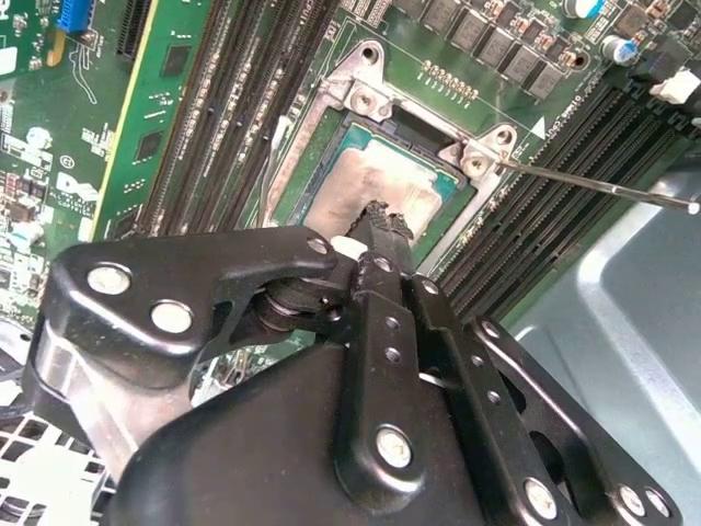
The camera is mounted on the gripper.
1. does the spot at pixel (523, 240) sit further than 10 cm away from the lens
yep
2. Is the cpu @ (383, 189) out past 30 cm from the camera?
nope
3. How far do you reckon the cpu @ (383, 189) is from the spot at pixel (337, 266)?
~5.1 cm
4. What distance separates the spot at pixel (578, 374) from the camera?
About 16.4 cm from the camera.
5. Say the depth of the spot at pixel (437, 480).
The camera is 6.8 cm from the spot at pixel (437, 480).
6. distance camera the spot at pixel (198, 57)
The depth is 13.9 cm.
